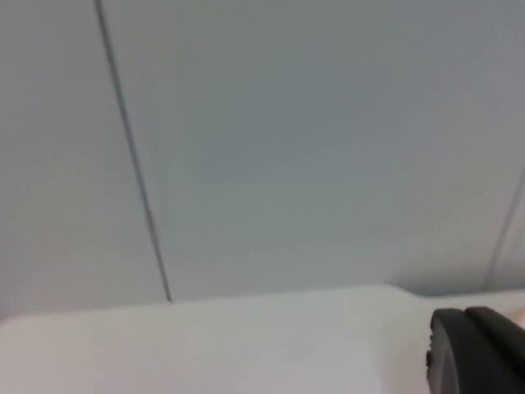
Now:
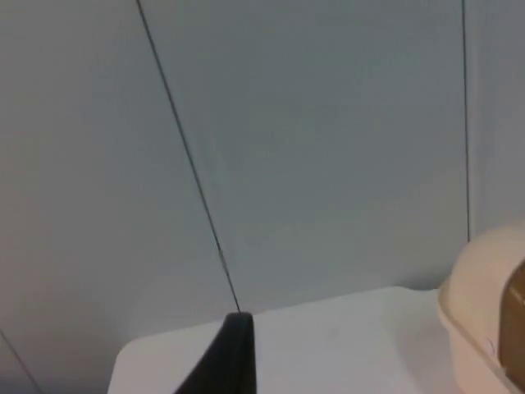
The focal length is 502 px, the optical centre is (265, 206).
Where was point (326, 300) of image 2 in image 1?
[293, 293]
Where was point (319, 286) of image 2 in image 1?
[287, 277]
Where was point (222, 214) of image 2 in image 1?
[156, 165]
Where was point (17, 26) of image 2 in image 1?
out of view
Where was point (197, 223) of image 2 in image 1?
[114, 174]
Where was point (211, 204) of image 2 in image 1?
[138, 148]
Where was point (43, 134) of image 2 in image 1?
out of view
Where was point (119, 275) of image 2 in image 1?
out of view
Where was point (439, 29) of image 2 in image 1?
out of view
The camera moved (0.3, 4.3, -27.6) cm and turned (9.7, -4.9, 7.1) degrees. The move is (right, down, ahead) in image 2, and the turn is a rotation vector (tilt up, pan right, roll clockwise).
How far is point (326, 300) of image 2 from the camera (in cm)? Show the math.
In image 1: (293, 293)
Lens distortion: small
Corrected for the turn = (293, 293) rotated by (-9.7, 4.9, -7.1) degrees = (355, 378)
Parallax in y = 378 - 300 = 78 px
Pixels from centre = 378 - 206 = 172 px
Depth = (focal length * move down - pixels from centre * move ahead) / parallax = (502 * 4.3 - 172 * (-27.6)) / 78 = (2158.6 - (-4747.2)) / 78 = 6905.8 / 78 = 88.5 cm
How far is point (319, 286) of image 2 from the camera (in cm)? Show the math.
In image 1: (287, 277)
Lens distortion: small
Corrected for the turn = (287, 277) rotated by (-9.7, 4.9, -7.1) degrees = (346, 361)
Parallax in y = 361 - 286 = 75 px
Pixels from centre = 361 - 206 = 155 px
Depth = (focal length * move down - pixels from centre * move ahead) / parallax = (502 * 4.3 - 155 * (-27.6)) / 75 = (2158.6 - (-4278)) / 75 = 6436.6 / 75 = 85.8 cm
